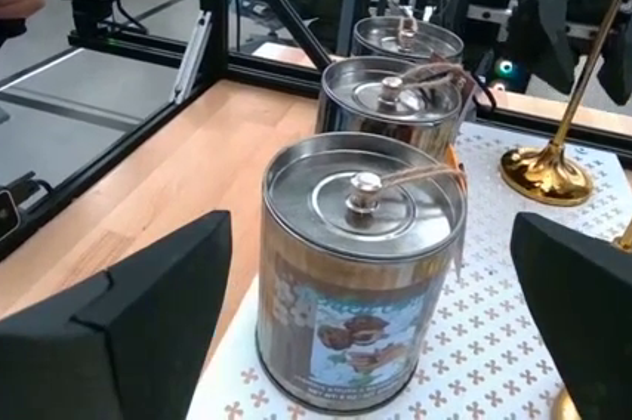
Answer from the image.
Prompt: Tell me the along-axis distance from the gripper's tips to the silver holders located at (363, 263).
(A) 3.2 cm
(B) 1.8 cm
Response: A

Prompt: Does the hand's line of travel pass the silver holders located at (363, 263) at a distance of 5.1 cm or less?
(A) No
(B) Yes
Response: B

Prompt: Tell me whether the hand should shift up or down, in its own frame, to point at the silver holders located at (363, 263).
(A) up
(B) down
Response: B

